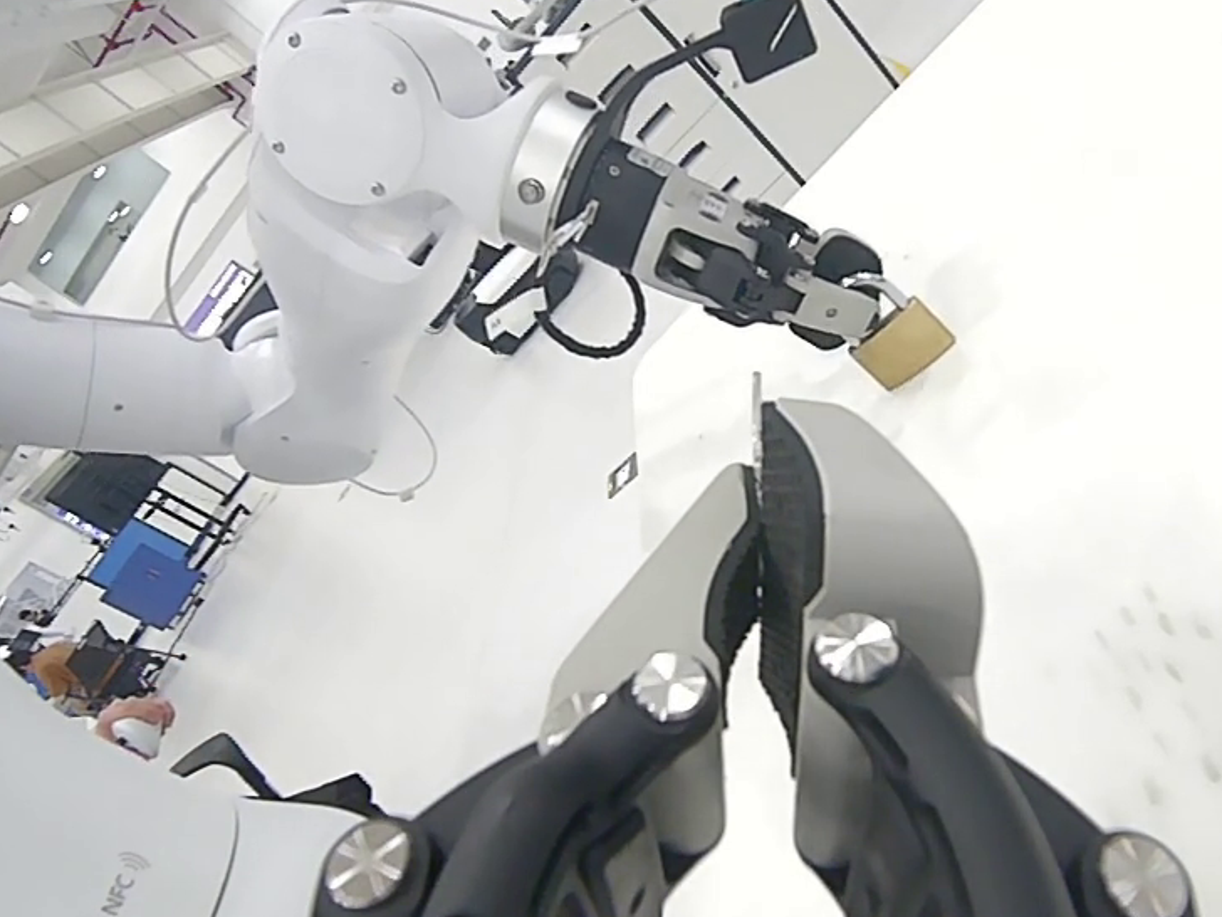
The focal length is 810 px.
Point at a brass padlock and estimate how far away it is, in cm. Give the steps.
Pixel: (913, 335)
Edge pixels: (856, 361), (917, 299)
Span in the image = √((917 - 856)² + (361 - 299)²) = 87 px
Actual span ≈ 4.3 cm
Distance = focal length × actual span / span in the image = 810 × 4.3 / 87 = 40.0 cm
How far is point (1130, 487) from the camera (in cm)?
28.0
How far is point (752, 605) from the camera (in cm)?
11.6
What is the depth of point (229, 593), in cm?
489.7
